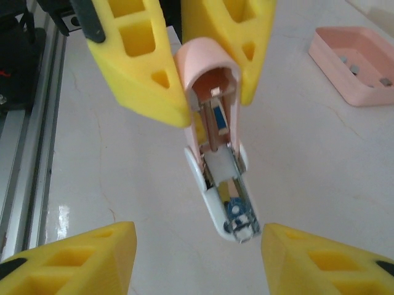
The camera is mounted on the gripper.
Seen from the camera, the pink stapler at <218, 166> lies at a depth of 122mm.
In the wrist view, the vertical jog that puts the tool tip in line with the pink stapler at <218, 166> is 9mm up.
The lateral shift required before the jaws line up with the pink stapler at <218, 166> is 10mm to the right.
